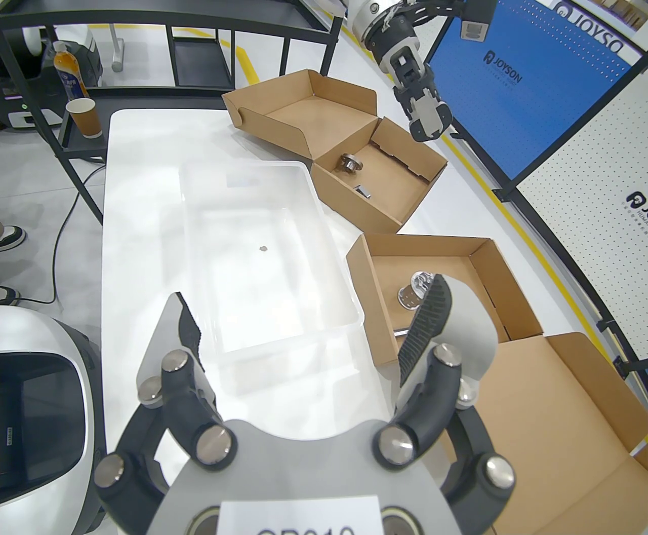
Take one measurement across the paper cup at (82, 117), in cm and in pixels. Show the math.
Real size ≈ 11.7 cm
Endpoints: (78, 98), (88, 138)
Apparent size = √((88 - 78)² + (138 - 98)²) = 41 px
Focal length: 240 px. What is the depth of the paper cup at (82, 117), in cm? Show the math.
Distance = focal length × real size / apparent size = 240 × 11.7 / 41 = 68.5 cm
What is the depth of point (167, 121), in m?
0.503
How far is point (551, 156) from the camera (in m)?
1.429
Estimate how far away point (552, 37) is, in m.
1.111
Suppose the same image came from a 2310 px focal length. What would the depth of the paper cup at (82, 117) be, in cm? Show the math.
Distance = focal length × real size / apparent size = 2310 × 11.7 / 41 = 659.2 cm
